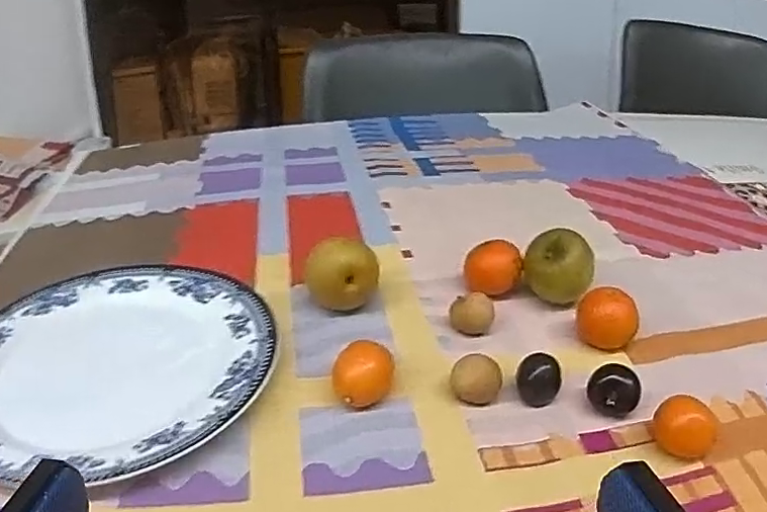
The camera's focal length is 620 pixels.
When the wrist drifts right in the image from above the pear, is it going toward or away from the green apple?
toward
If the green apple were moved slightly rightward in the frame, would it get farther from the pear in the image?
yes
